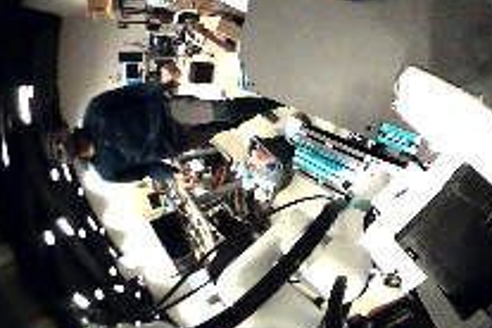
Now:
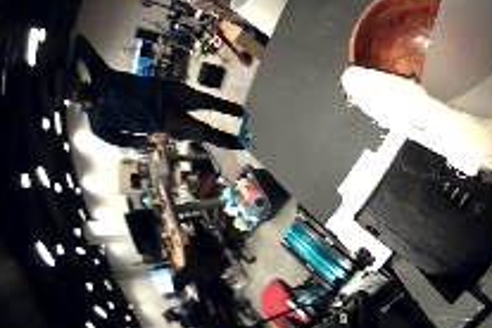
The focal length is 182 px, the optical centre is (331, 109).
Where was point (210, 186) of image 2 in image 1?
[225, 175]
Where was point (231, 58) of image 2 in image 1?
[216, 50]
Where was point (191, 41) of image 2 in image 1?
[173, 50]
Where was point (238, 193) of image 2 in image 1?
[251, 165]
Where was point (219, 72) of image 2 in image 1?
[208, 68]
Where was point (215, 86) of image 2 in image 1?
[206, 81]
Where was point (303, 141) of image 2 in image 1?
[287, 58]
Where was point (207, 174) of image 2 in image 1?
[220, 167]
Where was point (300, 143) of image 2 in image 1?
[286, 60]
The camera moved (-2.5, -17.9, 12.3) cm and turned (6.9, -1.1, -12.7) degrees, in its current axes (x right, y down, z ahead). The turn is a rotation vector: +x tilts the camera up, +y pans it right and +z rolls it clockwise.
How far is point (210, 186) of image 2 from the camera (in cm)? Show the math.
Match in image 1: (225, 175)
Lens distortion: too large to triangulate
Estimated depth: about 201.5 cm
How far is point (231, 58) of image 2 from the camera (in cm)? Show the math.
Match in image 1: (216, 50)
Lens distortion: too large to triangulate
Estimated depth: about 224.7 cm
